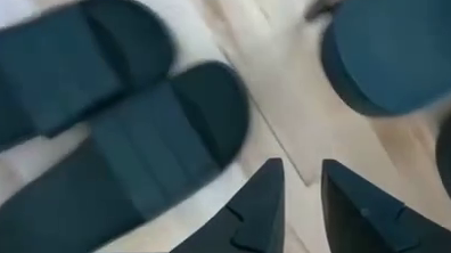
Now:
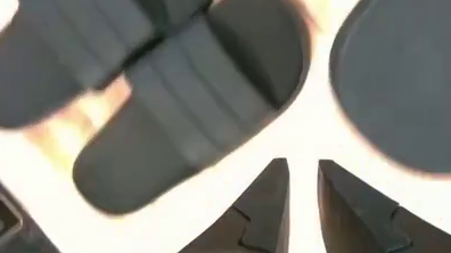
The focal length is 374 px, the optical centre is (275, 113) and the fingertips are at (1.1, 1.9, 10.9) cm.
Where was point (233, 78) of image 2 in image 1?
[188, 134]
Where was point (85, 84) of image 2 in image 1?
[39, 130]
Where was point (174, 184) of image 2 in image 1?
[114, 236]
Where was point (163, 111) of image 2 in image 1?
[119, 158]
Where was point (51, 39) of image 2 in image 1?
[16, 81]
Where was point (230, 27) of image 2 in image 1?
[186, 95]
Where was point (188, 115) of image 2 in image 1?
[142, 164]
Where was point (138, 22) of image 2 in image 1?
[107, 78]
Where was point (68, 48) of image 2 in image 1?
[32, 92]
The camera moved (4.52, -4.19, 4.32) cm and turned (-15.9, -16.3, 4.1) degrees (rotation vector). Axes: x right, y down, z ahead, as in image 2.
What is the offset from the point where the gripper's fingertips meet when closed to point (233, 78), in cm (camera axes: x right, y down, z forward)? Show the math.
Match in image 1: (188, 134)
Lens distortion: small
With the camera's turn undone = (188, 134) rotated by (15.9, 16.3, -4.1) degrees = (294, 31)
Parallax in x = 294 - 233 = 61 px
Pixels from centre = 294 - 275 = 19 px
Depth = (focal length · move right - pixels from centre · move ahead) / parallax = (374 · 4.52 - 19 · 4.32) / 61 = (1690.48 - 82.08) / 61 = 1608.4 / 61 = 26.4 cm
Right of the camera = (x - centre x) · depth / focal length = (233 - 275) · 26.4 / 374 = -3.0 cm
Down from the camera = (y - centre y) · depth / focal length = (78 - 113) · 26.4 / 374 = -2.5 cm
Offset = (right, down, depth) - fingertips = (-3.0, -2.5, 26.4) - (1.1, 1.9, 10.9) = (-4.1, -4.4, 15.5) cm
Would closing now pinch that exact spot? no
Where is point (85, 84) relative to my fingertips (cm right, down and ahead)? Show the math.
Match in image 1: (39, 130)
Lens distortion: small
With the camera's turn undone = (39, 130) rotated by (15.9, 16.3, -4.1) degrees = (164, 40)
Parallax in x = 164 - 85 = 79 px
Pixels from centre = 164 - 275 = -111 px
Depth = (focal length · move right - pixels from centre · move ahead) / parallax = (374 · 4.52 - (-111) · 4.32) / 79 = (1690.48 - (-479.52)) / 79 = 2170 / 79 = 27.5 cm
Right of the camera = (x - centre x) · depth / focal length = (85 - 275) · 27.5 / 374 = -14.0 cm
Down from the camera = (y - centre y) · depth / focal length = (84 - 113) · 27.5 / 374 = -2.1 cm
Offset = (right, down, depth) - fingertips = (-14.0, -2.1, 27.5) - (1.1, 1.9, 10.9) = (-15.1, -4.0, 16.6) cm
Would closing now pinch that exact spot? no
